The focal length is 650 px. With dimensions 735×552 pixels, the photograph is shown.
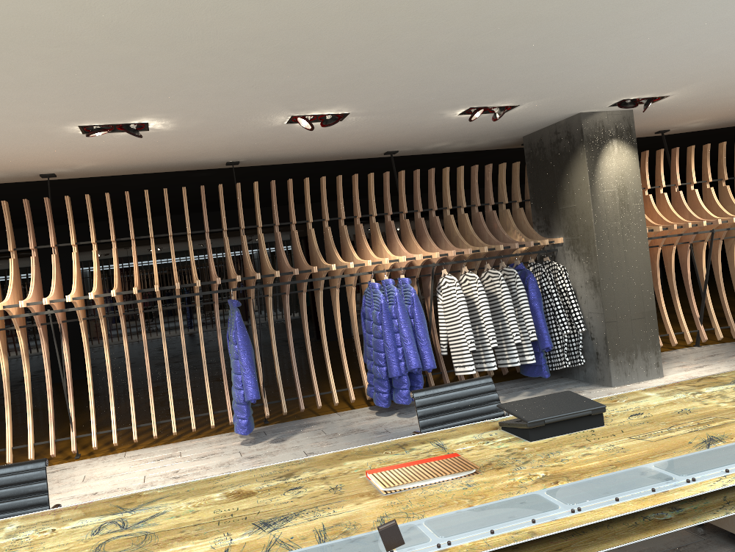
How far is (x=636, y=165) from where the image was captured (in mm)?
6699

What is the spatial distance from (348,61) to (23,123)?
2352mm

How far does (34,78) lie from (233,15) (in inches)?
53.4

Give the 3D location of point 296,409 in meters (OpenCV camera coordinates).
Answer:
(-0.80, 1.50, 7.33)

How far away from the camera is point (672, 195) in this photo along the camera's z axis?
27.4ft

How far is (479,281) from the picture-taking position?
655 centimetres

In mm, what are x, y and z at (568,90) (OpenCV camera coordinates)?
(1695, -1566, 5471)

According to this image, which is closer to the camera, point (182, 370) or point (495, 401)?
point (495, 401)

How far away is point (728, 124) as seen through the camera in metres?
8.55

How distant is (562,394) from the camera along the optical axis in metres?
2.88

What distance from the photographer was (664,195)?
8167 mm

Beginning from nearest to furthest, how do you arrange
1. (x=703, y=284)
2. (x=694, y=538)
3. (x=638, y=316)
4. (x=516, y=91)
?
(x=694, y=538) → (x=516, y=91) → (x=638, y=316) → (x=703, y=284)

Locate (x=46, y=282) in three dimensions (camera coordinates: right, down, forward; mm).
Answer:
(-5975, 122, 12096)

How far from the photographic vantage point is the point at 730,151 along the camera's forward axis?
1309 centimetres

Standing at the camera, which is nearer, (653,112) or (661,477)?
(661,477)

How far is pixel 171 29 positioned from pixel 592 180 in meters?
4.67

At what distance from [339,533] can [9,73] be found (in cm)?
306

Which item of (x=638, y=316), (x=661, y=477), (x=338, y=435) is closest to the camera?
(x=661, y=477)

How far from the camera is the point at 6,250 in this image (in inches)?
244

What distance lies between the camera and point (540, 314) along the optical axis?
263 inches

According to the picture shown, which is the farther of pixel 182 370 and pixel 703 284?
pixel 182 370

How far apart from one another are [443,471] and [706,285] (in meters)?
6.78

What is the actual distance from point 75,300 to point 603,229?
5135 millimetres
